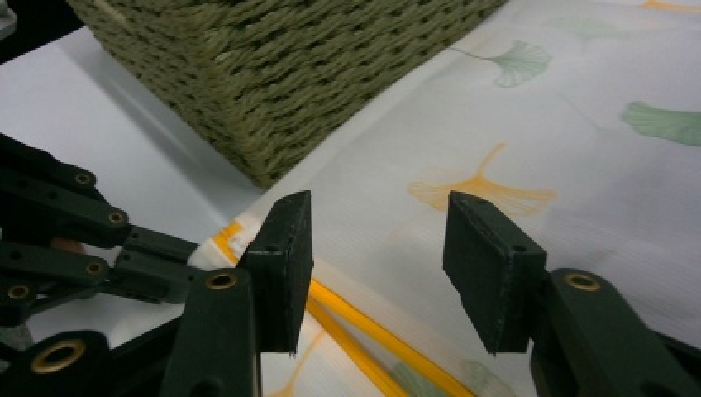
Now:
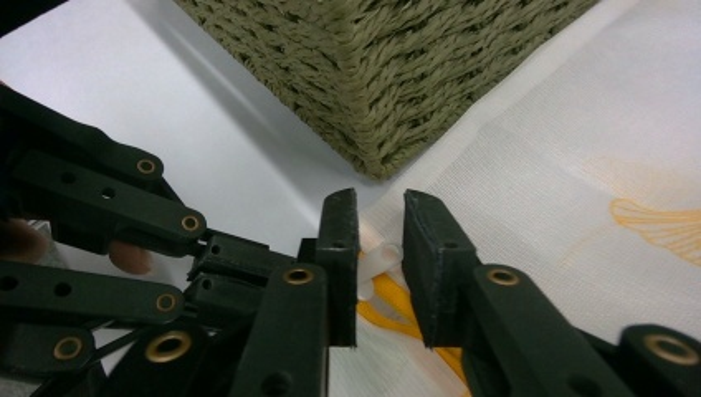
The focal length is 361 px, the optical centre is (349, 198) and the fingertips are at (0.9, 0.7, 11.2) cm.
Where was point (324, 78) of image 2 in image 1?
[219, 116]
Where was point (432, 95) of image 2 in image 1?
[303, 127]
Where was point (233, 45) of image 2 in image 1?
[163, 94]
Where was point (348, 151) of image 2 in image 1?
[246, 170]
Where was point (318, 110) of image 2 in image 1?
[224, 140]
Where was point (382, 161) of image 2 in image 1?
[272, 176]
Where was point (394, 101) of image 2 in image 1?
[270, 131]
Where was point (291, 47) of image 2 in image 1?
[196, 95]
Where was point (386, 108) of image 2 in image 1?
[263, 135]
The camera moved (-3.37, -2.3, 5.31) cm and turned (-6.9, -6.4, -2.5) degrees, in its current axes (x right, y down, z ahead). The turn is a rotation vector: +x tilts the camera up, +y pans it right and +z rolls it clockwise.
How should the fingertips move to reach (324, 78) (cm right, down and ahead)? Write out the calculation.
Match in image 1: (219, 116)
Lens distortion: small
Without the rotation = (219, 116) rotated by (6.9, 6.4, 2.5) degrees = (264, 67)
Shift in x = 264 − 324 = -60 px
Pixels from centre = 264 − 349 = -85 px
Depth = (focal length × move right − pixels from centre × move ahead) / shift = (361 × (-3.37) − (-85) × 5.31) / (-60) = (-1216.57 − (-451.35)) / (-60) = -765.22 / (-60) = 12.8 cm
Right of the camera = (x − centre x) × depth / focal length = (324 − 349) × 12.8 / 361 = -0.9 cm
Down from the camera = (y − centre y) × depth / focal length = (78 − 198) × 12.8 / 361 = -4.3 cm
Offset = (right, down, depth) − fingertips = (-0.9, -4.3, 12.8) − (0.9, 0.7, 11.2) = (-1.8, -5.0, 1.6) cm
If I closed now, would that point be between the fingertips? no
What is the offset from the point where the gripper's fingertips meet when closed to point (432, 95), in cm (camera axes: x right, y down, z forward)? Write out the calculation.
Match in image 1: (303, 127)
Lens distortion: small
Without the rotation = (303, 127) rotated by (6.9, 6.4, 2.5) degrees = (347, 80)
Shift in x = 347 − 432 = -85 px
Pixels from centre = 347 − 349 = -2 px
Depth = (focal length × move right − pixels from centre × move ahead) / shift = (361 × (-3.37) − (-2) × 5.31) / (-85) = (-1216.57 − (-10.62)) / (-85) = -1205.95 / (-85) = 14.2 cm
Right of the camera = (x − centre x) × depth / focal length = (432 − 349) × 14.2 / 361 = 3.3 cm
Down from the camera = (y − centre y) × depth / focal length = (95 − 198) × 14.2 / 361 = -4.1 cm
Offset = (right, down, depth) − fingertips = (3.3, -4.1, 14.2) − (0.9, 0.7, 11.2) = (2.4, -4.8, 3.0) cm
If I closed now, would that point be between the fingertips? no
